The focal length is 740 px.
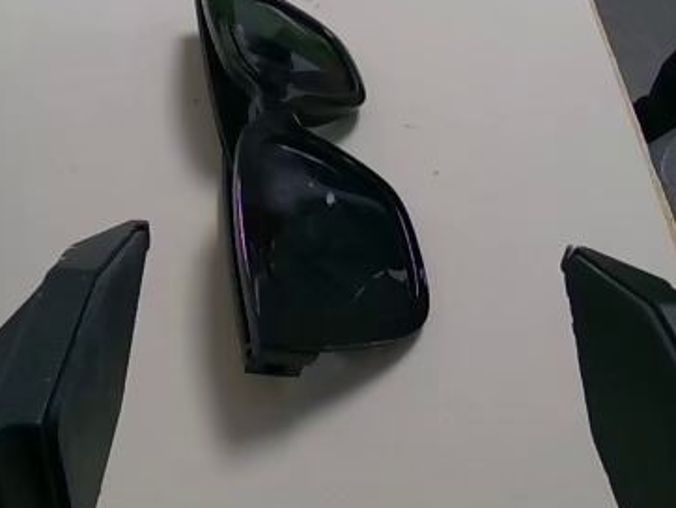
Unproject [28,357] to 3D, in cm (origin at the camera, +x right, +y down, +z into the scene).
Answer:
(-3.7, 1.2, 8.5)

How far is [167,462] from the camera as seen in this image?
163 mm

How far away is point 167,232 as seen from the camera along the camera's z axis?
0.661ft

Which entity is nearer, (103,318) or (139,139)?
(103,318)

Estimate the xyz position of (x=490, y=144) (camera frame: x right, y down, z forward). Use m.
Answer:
(0.049, -0.036, 0.243)

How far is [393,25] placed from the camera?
0.28 m

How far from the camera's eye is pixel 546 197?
232 mm

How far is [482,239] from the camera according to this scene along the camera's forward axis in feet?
0.71

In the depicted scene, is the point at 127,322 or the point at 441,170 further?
the point at 441,170

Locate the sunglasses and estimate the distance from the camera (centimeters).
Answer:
(309, 210), 19.1 centimeters

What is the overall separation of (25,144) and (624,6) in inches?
66.34

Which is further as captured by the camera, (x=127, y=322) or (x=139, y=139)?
(x=139, y=139)

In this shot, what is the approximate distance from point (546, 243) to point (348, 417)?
84mm

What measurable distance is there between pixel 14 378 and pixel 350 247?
11.7 cm

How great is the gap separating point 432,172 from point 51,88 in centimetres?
12.5

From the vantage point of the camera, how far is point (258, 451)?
16.8 centimetres

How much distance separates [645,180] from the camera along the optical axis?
0.24m

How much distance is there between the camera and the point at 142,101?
23.1cm
